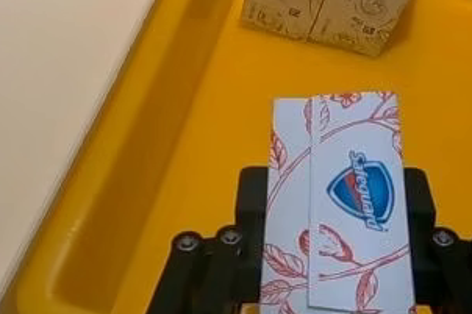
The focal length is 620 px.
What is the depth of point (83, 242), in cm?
17.5
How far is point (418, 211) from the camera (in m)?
0.153
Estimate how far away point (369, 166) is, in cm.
15.4
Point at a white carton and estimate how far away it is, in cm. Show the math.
Position in the image: (341, 163)
Endpoints: (267, 208), (406, 205)
Size in pixels = sqrt((406 - 267)**2 + (208 - 205)**2) = 139 px
Actual size ~ 3.4 cm
Distance = focal length * actual size / size in pixels = 620 * 3.4 / 139 = 15.2 cm
